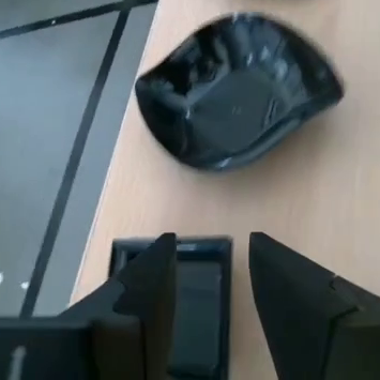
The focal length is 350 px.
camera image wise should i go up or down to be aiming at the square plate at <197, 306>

Down.

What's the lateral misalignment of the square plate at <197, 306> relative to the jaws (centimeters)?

0.4 cm to the left.

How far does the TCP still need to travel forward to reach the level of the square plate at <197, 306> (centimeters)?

About 3.1 cm.

